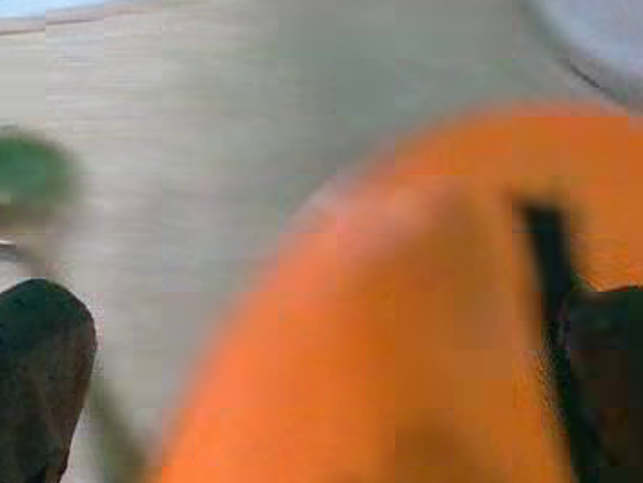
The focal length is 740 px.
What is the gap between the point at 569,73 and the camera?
249 millimetres

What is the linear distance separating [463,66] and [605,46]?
0.04 meters

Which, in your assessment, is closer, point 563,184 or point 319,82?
point 563,184

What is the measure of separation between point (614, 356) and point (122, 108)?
0.19 metres

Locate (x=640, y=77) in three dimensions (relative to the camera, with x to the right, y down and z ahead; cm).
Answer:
(9.6, -5.0, 22.9)

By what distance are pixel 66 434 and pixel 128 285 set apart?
11.7 cm

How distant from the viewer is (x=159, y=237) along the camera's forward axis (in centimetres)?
21.1

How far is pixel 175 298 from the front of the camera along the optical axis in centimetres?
19.7

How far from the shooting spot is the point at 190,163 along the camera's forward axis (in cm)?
22.8

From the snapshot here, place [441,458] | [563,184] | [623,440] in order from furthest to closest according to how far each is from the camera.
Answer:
[563,184]
[441,458]
[623,440]

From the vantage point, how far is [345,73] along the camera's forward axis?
0.825 ft

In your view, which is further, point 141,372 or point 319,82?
point 319,82

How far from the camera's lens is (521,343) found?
182 mm

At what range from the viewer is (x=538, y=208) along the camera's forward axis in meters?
0.20

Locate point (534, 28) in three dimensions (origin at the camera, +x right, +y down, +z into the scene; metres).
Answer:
(0.074, -0.074, 0.262)

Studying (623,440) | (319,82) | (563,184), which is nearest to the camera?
(623,440)

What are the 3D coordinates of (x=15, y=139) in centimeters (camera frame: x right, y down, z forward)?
(-10.1, -3.4, 23.7)

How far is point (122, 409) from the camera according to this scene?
0.18 metres

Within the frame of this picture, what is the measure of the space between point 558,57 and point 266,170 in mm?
107

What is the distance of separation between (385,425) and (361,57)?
0.447ft

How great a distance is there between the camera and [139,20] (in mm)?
272

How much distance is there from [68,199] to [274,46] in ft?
0.30
